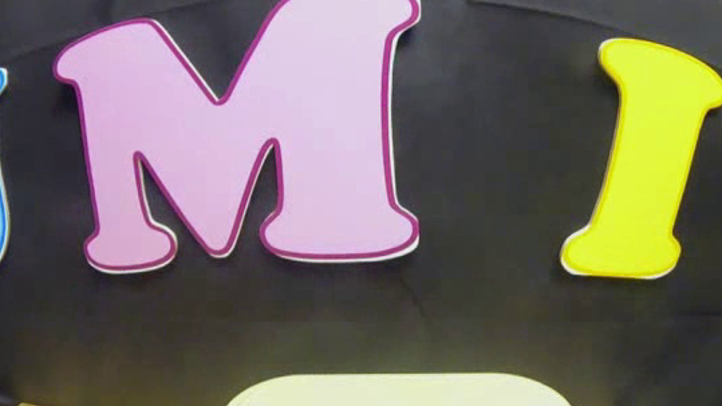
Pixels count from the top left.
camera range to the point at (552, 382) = 18 in
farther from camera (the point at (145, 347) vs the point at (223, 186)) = the point at (145, 347)
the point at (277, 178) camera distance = 15 in
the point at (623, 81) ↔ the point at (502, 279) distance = 10 in
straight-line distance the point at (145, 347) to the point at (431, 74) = 19 in
